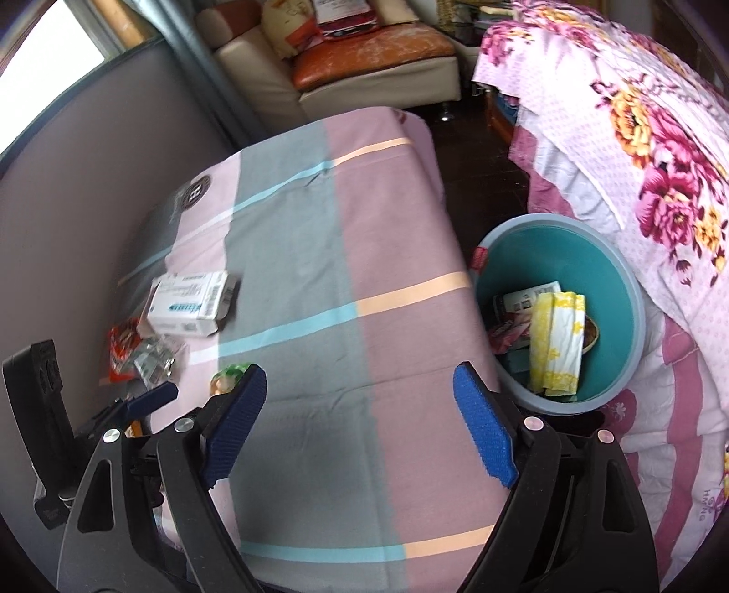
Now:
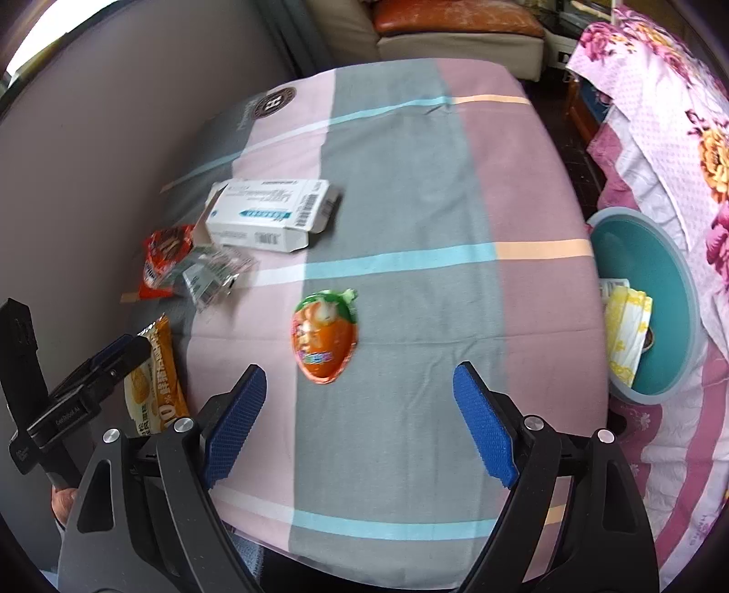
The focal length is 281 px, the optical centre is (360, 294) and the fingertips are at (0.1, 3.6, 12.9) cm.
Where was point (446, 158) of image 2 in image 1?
[318, 228]
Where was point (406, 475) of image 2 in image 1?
[310, 510]
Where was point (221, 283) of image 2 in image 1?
[163, 366]
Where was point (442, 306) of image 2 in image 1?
[315, 367]
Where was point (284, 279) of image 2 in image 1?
[206, 358]
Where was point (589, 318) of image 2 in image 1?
[461, 351]
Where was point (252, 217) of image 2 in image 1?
[177, 311]
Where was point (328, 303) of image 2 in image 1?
[229, 376]
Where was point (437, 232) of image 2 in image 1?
[309, 302]
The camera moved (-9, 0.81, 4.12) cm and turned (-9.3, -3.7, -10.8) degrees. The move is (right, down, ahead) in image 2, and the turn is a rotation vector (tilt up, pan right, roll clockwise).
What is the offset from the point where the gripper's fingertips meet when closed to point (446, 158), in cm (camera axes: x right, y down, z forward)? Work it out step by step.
In image 1: (318, 228)
Lens distortion: too large to triangulate
Depth ~ 23.6 cm
Right of the camera ~ 8.2 cm
Down from the camera ~ -12.9 cm
Offset = (right, down, depth) - fingertips = (8.2, -12.9, 23.6) - (0.1, 3.6, 12.9) = (8.1, -16.5, 10.7) cm
If I closed now, would that point be between the fingertips? no
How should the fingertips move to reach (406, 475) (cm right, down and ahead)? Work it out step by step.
In image 1: (310, 510)
Lens distortion: too large to triangulate
Depth ~ 16.4 cm
Right of the camera ~ 3.2 cm
Down from the camera ~ 12.7 cm
Offset = (right, down, depth) - fingertips = (3.2, 12.7, 16.4) - (0.1, 3.6, 12.9) = (3.1, 9.1, 3.5) cm
If I closed now, would that point be between the fingertips? no
